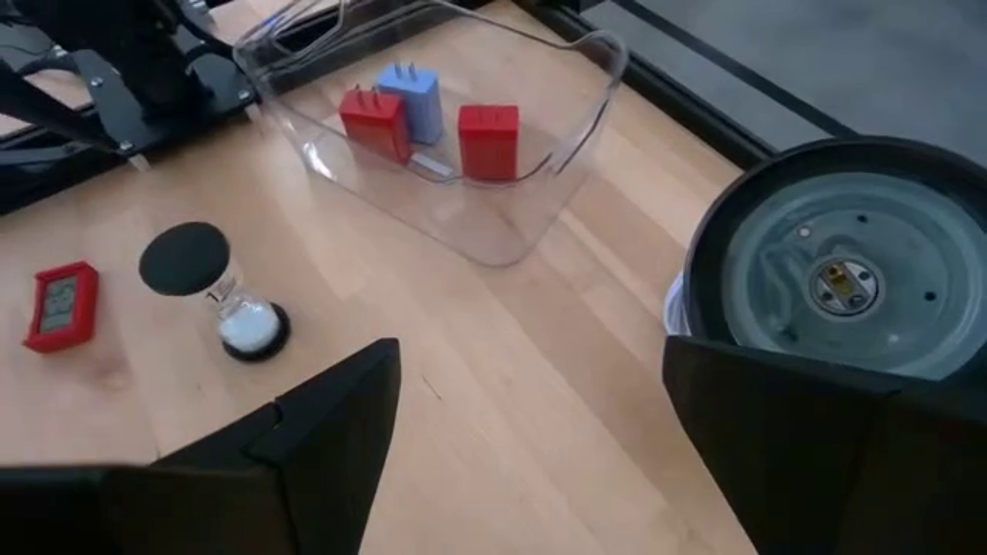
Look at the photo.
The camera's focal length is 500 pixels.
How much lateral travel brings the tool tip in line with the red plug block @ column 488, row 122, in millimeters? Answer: Left by 15 mm.
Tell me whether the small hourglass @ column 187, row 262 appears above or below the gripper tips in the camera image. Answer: Above.
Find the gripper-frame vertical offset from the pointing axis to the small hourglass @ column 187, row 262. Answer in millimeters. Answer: Down by 31 mm.
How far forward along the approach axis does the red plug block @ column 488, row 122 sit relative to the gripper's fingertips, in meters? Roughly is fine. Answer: 0.30 m.
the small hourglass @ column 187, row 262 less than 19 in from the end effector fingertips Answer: Yep.
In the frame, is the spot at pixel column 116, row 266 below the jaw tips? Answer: Nope.
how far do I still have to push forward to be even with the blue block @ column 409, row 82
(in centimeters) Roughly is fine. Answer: 34 cm.
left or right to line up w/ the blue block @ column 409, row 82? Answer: Left.
